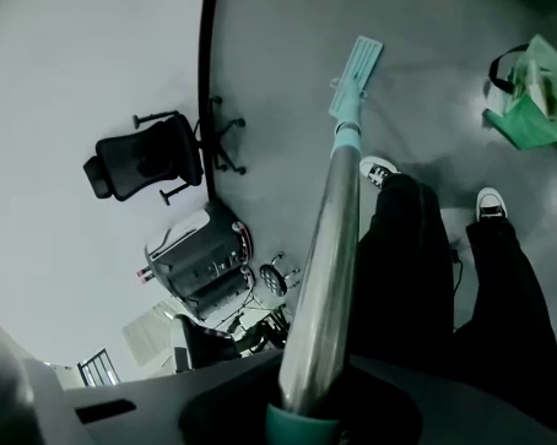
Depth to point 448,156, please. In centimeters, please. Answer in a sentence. Point 448,156 is at a depth of 47.1 centimeters.
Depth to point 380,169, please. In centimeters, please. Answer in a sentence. Point 380,169 is at a depth of 65.9 centimeters.
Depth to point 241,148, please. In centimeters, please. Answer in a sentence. Point 241,148 is at a depth of 144.2 centimeters.
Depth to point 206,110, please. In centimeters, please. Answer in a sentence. Point 206,110 is at a depth of 156.1 centimeters.
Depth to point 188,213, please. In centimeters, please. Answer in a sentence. Point 188,213 is at a depth of 207.9 centimeters.
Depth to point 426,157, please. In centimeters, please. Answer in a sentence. Point 426,157 is at a depth of 53.7 centimeters.
